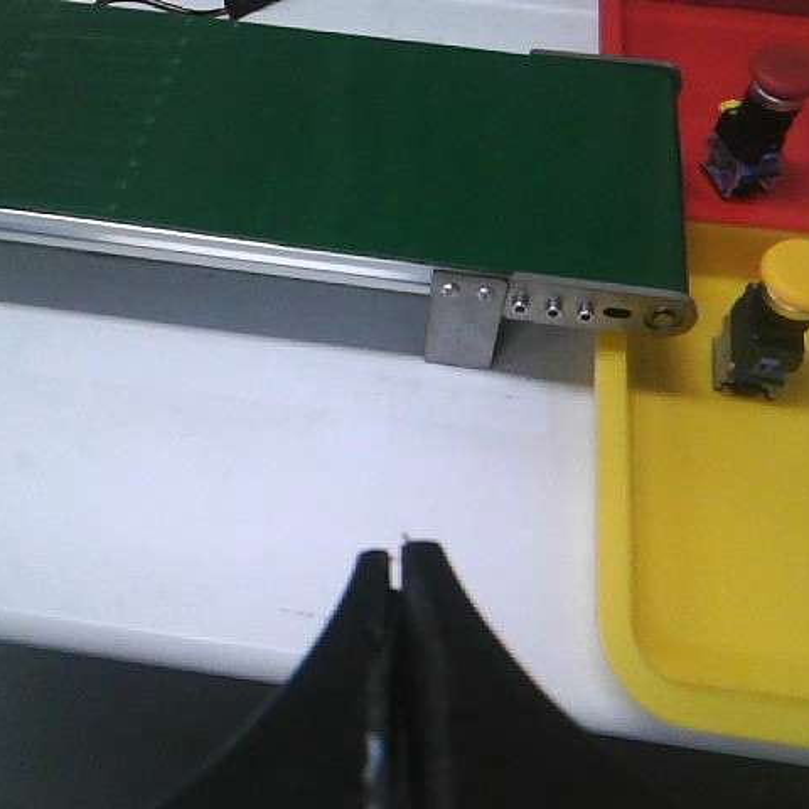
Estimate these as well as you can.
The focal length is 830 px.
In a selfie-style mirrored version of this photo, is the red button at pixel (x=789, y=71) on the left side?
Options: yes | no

yes

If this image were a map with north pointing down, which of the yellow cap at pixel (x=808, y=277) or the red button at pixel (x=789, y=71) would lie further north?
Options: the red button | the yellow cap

the yellow cap

